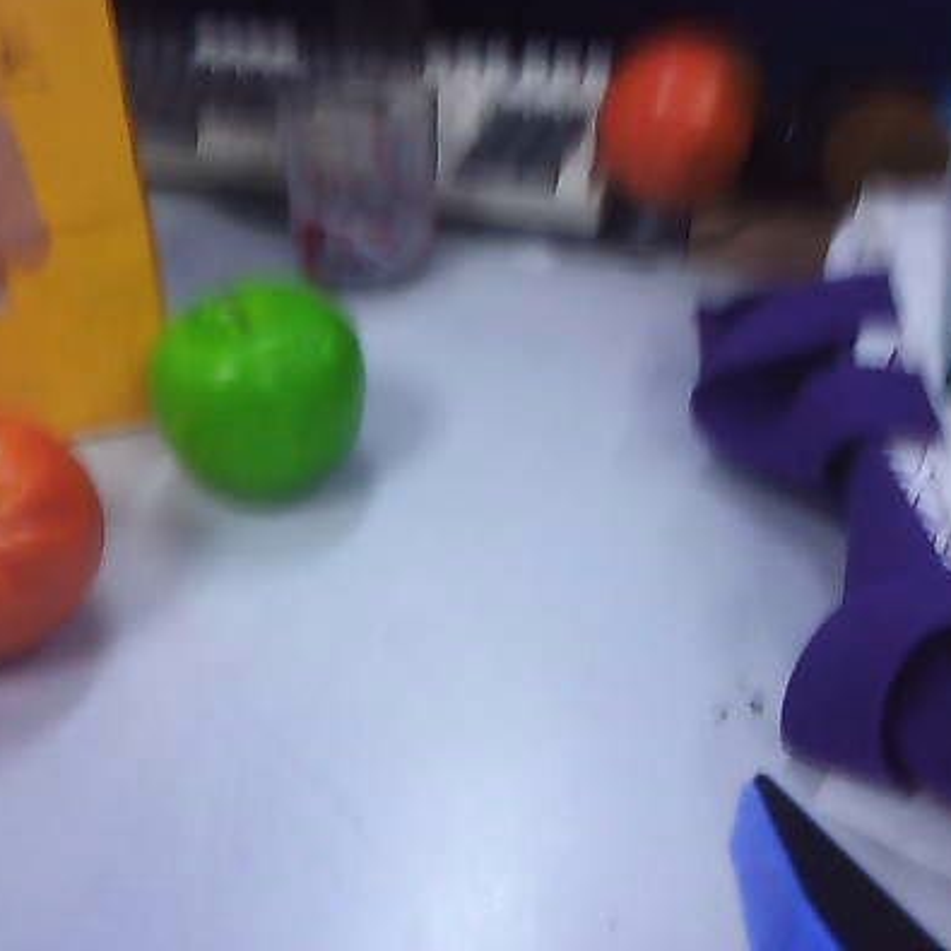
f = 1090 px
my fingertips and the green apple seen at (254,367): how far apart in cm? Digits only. 28.3
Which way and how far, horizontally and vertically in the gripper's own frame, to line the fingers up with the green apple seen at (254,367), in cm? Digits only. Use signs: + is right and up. [-5.3, -11.2]
